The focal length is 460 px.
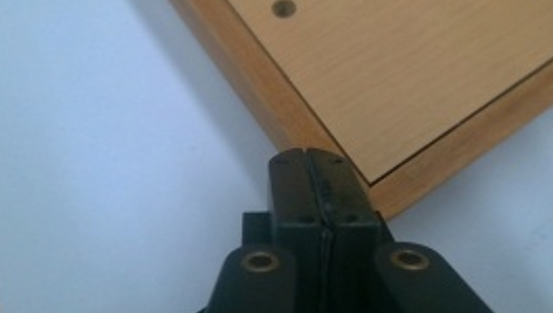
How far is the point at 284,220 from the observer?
7.6 cm

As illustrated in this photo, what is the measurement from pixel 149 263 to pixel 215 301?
67mm

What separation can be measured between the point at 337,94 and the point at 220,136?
1.52 inches

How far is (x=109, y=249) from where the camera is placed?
0.404ft

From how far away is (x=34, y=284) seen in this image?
120 mm

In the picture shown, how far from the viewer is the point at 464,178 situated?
0.130m

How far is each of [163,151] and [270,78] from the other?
4.0 centimetres

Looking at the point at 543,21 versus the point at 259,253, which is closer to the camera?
the point at 259,253

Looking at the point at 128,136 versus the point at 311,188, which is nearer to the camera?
the point at 311,188

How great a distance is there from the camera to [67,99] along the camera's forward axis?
0.137m

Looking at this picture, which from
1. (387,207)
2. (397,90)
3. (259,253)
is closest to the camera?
(259,253)

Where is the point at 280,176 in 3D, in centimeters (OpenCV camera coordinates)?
(0.1, 0.4, 9.1)

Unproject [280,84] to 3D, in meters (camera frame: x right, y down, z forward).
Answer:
(0.001, -0.018, 0.116)

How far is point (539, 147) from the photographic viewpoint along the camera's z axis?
0.438 ft

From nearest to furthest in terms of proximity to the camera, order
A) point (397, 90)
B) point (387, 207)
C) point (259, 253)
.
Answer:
point (259, 253)
point (387, 207)
point (397, 90)

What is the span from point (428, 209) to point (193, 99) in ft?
0.249

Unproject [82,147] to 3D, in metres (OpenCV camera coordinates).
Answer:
(-0.057, -0.003, 0.132)

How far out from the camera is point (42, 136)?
13.3cm

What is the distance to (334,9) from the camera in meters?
0.122

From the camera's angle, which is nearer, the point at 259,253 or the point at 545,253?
the point at 259,253

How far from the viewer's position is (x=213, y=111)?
0.137 metres

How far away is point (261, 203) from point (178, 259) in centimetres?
2.8
